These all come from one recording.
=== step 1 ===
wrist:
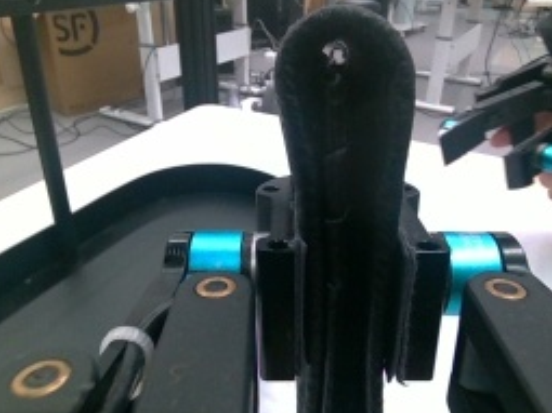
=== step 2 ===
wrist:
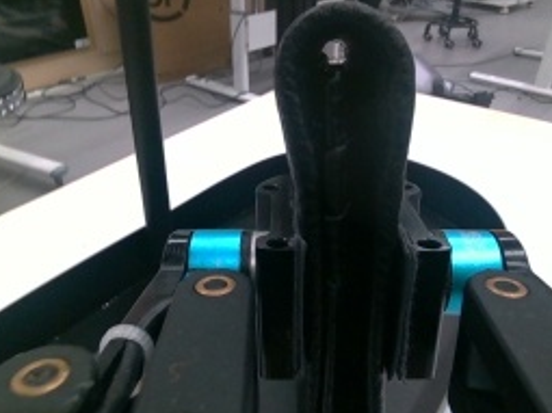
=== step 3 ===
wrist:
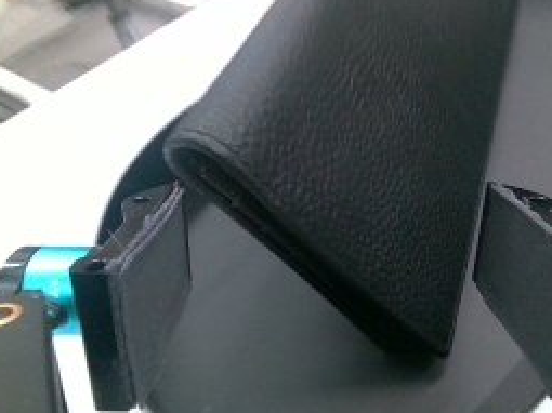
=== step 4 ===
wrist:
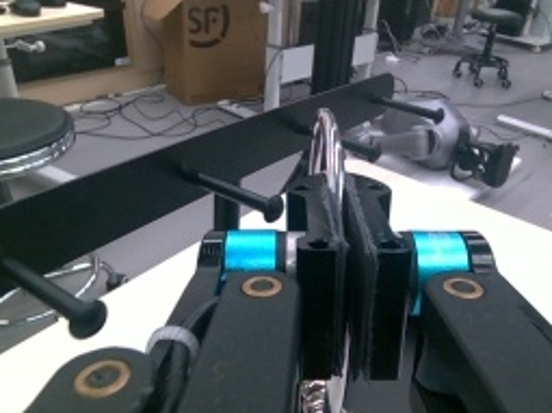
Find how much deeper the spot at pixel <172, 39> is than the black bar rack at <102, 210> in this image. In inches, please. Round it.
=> 88 inches
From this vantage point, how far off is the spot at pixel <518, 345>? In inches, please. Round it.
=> 2 inches
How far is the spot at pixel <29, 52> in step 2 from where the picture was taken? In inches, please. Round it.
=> 89 inches
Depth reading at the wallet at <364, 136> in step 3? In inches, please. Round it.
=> 5 inches
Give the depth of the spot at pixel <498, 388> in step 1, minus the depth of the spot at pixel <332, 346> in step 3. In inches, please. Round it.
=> -3 inches
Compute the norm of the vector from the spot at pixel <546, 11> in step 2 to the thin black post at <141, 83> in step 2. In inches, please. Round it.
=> 192 inches
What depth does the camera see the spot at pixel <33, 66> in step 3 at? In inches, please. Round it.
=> 62 inches
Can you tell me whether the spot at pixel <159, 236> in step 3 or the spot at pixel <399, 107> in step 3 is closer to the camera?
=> the spot at pixel <159, 236> in step 3
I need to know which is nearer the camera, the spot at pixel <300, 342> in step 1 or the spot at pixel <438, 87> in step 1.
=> the spot at pixel <300, 342> in step 1
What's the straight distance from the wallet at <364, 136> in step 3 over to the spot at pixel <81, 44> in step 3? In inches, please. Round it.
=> 67 inches
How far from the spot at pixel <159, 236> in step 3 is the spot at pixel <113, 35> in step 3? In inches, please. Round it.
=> 67 inches
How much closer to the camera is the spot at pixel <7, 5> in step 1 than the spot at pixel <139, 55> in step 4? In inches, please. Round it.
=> 90 inches
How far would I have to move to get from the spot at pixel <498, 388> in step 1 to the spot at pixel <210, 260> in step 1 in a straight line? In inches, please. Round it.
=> 2 inches
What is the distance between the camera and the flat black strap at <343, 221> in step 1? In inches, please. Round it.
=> 3 inches
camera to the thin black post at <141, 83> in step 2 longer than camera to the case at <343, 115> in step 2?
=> yes
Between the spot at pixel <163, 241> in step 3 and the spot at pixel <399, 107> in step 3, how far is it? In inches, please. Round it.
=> 3 inches
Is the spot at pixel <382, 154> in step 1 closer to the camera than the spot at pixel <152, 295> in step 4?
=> yes
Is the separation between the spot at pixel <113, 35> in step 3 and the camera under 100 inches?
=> yes
